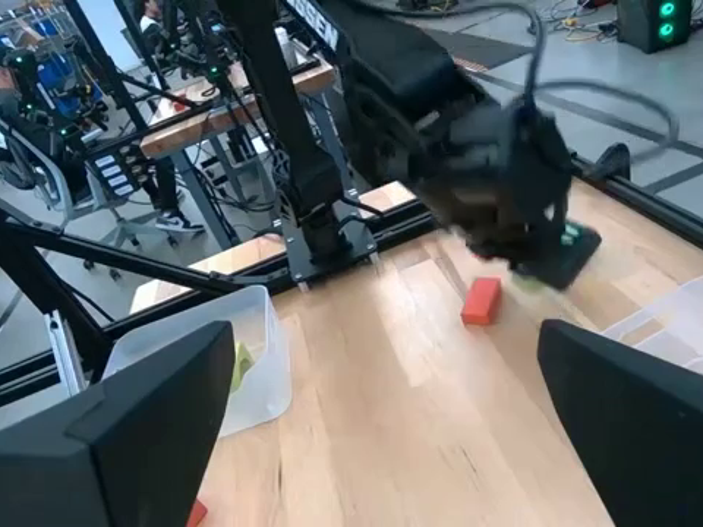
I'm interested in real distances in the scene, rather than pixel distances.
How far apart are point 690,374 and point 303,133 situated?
530mm

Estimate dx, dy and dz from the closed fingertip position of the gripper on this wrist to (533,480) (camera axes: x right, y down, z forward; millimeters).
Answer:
(130, 149, 249)

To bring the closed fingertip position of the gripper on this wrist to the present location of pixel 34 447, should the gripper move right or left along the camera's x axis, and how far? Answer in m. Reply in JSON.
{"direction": "left", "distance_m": 0.046}

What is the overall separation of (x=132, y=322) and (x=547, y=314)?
56.0 centimetres

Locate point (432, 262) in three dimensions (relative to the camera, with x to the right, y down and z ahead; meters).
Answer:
(0.106, -0.001, 0.612)

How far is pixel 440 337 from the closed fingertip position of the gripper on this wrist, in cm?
41.0

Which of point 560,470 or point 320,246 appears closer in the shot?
point 560,470

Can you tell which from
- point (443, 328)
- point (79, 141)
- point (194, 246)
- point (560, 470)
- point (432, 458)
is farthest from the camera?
point (194, 246)

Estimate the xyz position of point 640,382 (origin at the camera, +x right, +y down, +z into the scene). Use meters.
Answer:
(0.046, 0.019, 0.074)

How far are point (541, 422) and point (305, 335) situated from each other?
286mm

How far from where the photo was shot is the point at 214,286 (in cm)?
63.6

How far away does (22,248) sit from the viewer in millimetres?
561

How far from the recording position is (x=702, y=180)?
6.139 ft

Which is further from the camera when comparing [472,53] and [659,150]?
[472,53]

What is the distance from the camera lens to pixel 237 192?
2704mm

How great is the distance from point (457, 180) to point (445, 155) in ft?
0.07

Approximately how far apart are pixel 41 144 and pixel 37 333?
1152 mm

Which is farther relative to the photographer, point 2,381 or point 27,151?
point 27,151

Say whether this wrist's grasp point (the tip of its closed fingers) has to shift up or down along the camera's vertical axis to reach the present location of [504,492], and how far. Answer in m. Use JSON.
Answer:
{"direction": "down", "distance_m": 0.158}

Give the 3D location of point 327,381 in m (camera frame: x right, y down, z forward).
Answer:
(-0.026, 0.127, 0.507)

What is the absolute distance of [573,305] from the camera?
1.581ft

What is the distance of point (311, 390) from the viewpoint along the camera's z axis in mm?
503

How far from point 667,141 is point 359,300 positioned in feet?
7.20

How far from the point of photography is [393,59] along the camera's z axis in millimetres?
338

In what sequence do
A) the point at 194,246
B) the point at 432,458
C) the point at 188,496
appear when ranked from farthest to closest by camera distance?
the point at 194,246
the point at 432,458
the point at 188,496

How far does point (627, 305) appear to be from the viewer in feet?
1.51

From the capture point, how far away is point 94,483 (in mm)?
56
